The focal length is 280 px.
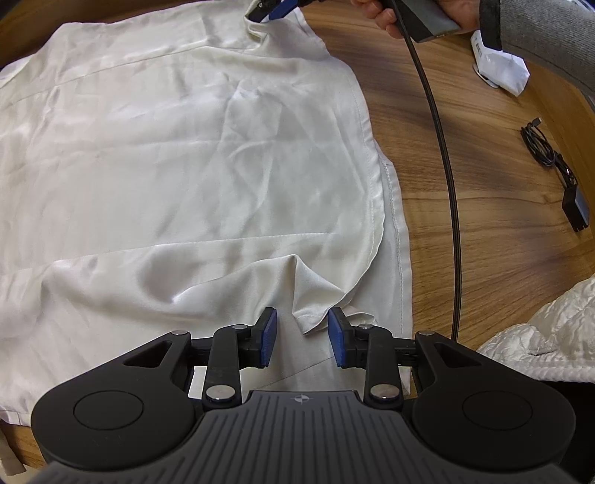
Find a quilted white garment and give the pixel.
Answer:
(550,336)

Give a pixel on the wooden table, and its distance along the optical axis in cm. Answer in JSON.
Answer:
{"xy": [484, 187], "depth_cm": 25.2}

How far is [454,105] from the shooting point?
0.28 meters

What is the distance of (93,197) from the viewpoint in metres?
0.17

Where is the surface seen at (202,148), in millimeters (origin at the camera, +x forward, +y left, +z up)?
(194, 77, 74)

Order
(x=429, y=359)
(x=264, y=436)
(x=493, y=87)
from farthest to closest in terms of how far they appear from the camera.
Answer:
(x=493, y=87), (x=429, y=359), (x=264, y=436)

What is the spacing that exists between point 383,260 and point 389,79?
0.712 ft

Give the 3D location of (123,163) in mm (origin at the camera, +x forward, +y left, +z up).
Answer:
(178, 140, 64)

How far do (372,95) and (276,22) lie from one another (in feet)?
0.52

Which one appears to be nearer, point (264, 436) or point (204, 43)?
point (264, 436)

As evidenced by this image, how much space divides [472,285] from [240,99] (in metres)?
0.26

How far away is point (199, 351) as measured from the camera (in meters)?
0.09

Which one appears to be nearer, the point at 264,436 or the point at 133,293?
the point at 264,436

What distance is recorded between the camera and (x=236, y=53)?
0.760 feet

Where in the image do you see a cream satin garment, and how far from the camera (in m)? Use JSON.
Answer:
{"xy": [168, 156], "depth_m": 0.187}

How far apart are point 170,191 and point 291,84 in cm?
14.7

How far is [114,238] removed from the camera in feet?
0.54

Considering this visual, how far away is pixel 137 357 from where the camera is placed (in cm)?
7.2

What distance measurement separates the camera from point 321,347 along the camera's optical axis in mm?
174

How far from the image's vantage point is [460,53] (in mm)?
351
